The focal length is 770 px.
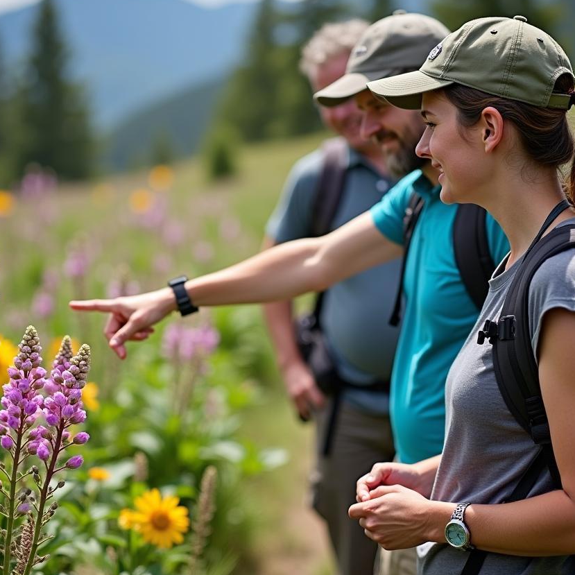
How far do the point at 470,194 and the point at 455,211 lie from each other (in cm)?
60

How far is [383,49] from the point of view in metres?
2.89

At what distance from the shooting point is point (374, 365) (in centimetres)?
358

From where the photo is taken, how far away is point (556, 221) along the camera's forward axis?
184cm

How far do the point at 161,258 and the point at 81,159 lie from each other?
1979 inches

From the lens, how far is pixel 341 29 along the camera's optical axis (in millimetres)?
4094

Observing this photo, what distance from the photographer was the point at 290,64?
48436mm

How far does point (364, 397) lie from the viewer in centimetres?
371

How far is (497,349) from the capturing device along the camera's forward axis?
69.9 inches

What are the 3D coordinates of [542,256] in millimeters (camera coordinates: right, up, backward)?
(574, 70, -1733)

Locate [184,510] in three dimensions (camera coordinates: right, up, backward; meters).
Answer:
(-0.43, -0.93, -3.18)

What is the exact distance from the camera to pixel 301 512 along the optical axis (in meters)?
6.03

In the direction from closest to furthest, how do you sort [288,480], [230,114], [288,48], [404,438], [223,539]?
[404,438] → [223,539] → [288,480] → [288,48] → [230,114]

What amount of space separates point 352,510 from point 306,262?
3.82 feet

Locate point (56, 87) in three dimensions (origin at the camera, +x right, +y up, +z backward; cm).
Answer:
(-1648, 1429, -5489)

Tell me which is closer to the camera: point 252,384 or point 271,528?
point 271,528

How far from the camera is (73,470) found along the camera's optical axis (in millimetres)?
3459

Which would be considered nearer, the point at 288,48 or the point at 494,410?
the point at 494,410

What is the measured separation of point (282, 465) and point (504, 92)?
5.15 metres

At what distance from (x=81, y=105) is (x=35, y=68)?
398 centimetres

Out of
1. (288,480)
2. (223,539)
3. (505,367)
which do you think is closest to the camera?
(505,367)

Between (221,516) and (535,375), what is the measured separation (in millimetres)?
3621
